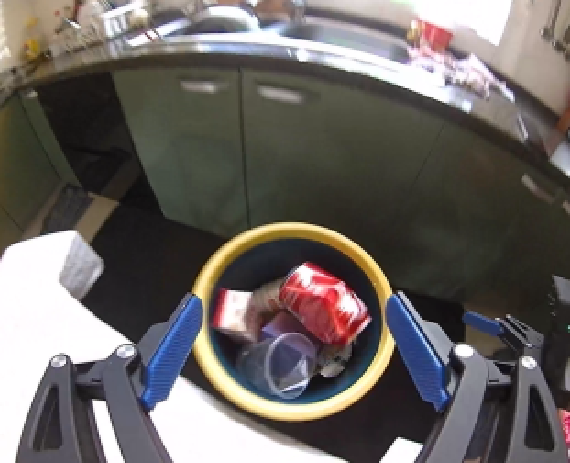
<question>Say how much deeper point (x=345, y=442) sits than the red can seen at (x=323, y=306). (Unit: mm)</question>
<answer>355</answer>
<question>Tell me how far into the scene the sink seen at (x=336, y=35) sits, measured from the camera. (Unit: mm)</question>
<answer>618</answer>
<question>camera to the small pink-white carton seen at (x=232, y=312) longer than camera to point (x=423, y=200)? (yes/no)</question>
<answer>No.</answer>
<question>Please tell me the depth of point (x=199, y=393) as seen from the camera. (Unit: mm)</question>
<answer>199</answer>
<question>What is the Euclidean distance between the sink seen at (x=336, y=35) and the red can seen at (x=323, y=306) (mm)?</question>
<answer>769</answer>
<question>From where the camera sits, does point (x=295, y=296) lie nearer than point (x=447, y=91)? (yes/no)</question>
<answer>Yes.</answer>
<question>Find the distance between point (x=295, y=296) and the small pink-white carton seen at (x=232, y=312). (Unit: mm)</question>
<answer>78</answer>
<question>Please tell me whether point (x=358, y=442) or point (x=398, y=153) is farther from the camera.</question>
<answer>point (x=358, y=442)</answer>
